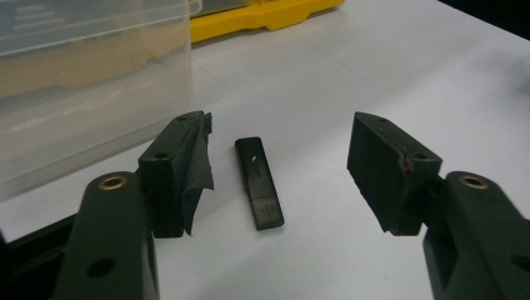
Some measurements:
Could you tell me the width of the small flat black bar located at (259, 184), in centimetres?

1.7 cm

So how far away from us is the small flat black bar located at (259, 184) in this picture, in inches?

6.4 in

